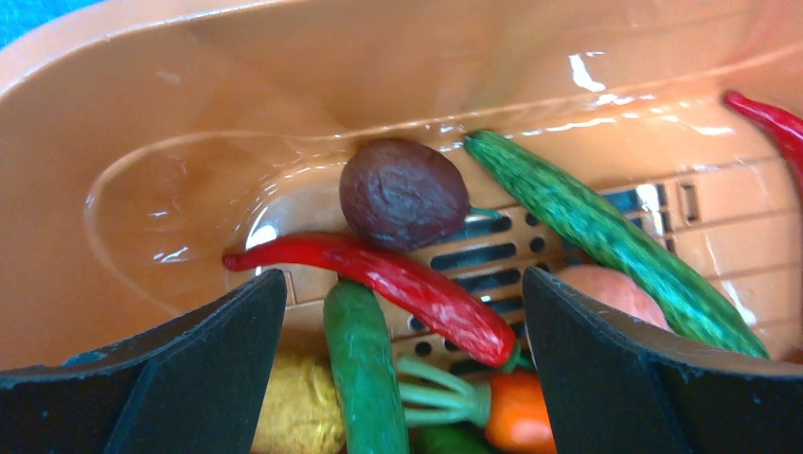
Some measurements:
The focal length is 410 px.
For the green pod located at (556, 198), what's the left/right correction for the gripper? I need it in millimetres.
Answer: Right by 76 millimetres
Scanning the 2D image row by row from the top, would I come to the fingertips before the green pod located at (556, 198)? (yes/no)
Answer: No
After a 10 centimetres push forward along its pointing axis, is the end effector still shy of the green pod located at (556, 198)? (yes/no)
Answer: No
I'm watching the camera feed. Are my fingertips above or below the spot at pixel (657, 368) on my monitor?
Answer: Above
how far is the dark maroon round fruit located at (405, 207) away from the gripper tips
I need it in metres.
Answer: 0.045 metres
